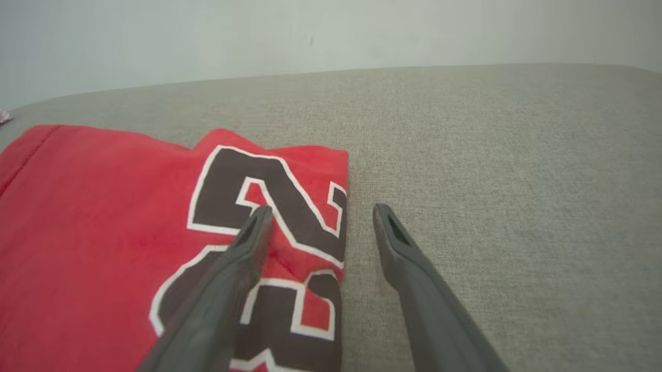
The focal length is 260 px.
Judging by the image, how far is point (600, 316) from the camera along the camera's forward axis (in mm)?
102

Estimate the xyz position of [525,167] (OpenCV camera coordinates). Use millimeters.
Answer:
(124, -25, 160)

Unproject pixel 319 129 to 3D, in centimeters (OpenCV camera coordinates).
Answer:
(-1.1, -6.3, 21.0)

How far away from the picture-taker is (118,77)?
546 mm

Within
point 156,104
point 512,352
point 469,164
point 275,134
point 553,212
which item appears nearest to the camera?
point 512,352

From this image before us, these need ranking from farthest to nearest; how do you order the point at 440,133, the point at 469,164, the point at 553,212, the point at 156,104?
the point at 156,104
the point at 440,133
the point at 469,164
the point at 553,212

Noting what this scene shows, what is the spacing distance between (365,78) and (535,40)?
0.352 meters

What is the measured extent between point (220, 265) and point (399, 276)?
0.056 metres

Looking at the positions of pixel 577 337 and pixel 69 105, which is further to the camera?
pixel 69 105

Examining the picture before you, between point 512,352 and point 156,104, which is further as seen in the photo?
point 156,104

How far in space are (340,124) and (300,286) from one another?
15.7cm

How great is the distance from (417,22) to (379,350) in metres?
0.500

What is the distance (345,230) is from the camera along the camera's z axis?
127 millimetres

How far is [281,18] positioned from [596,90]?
45.9 centimetres

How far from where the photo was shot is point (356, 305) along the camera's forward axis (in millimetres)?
115

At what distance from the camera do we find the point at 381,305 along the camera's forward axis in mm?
115

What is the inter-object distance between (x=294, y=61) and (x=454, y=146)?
0.420 metres

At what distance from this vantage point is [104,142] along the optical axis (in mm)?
140

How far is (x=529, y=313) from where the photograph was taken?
106 mm

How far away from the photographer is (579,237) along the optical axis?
4.93 inches

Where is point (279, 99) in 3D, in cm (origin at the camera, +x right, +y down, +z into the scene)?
(-5.7, -11.2, 26.5)

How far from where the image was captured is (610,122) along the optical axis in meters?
0.189
